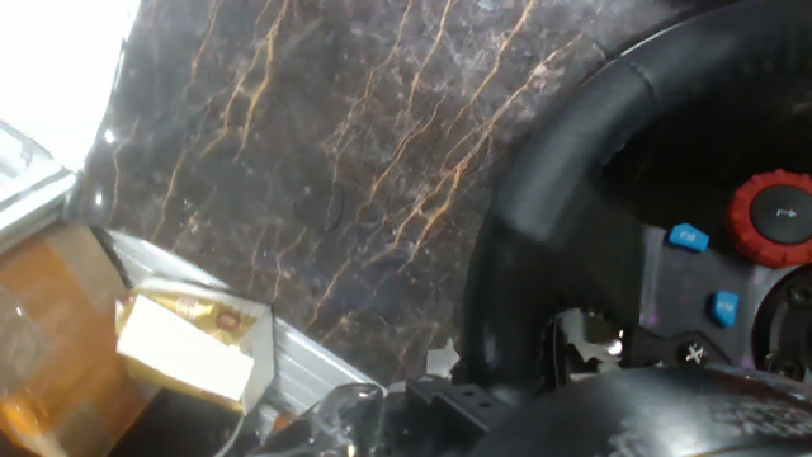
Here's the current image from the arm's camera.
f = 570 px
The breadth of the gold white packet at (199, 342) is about 0.085 metres.
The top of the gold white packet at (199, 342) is 0.064 metres above the table.
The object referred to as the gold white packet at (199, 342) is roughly 0.133 metres long.
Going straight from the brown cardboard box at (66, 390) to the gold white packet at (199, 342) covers 0.115 metres.
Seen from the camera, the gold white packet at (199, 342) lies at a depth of 0.454 metres.
